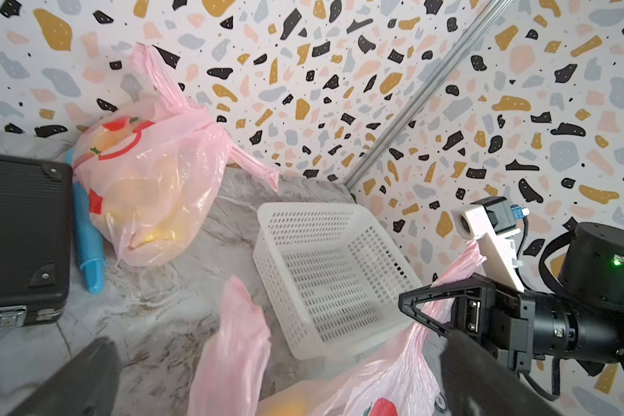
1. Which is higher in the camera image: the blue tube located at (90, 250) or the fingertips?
the blue tube located at (90, 250)
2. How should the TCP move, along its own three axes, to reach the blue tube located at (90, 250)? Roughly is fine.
left by 10 in, down by 8 in, forward by 11 in
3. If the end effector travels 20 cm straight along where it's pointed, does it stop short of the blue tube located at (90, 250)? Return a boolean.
true
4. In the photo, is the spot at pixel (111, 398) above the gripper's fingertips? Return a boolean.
false
